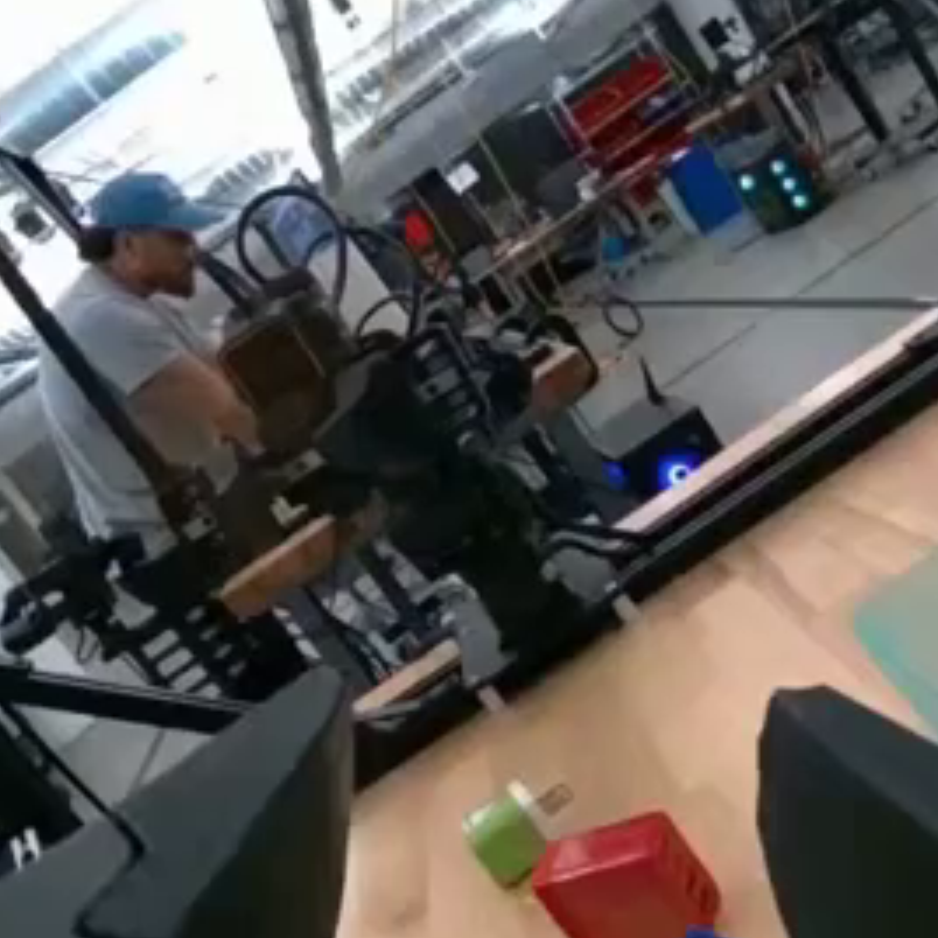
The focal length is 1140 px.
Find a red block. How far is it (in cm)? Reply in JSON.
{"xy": [621, 880], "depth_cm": 42.0}
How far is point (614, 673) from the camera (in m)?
0.679
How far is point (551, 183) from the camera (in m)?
5.393
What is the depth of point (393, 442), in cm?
62.0
